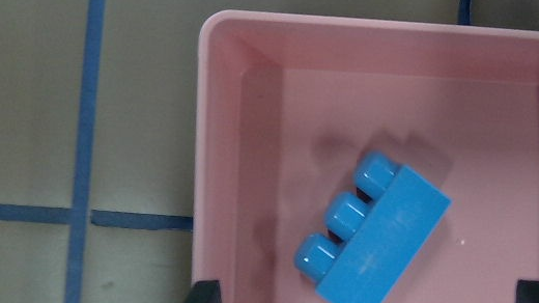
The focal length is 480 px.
**What is the remaining forward travel for the fingers to reach the blue block (centimetres)?**
13.0 cm

**Compared with the jaws, is the blue block on the left or the right?**
Right

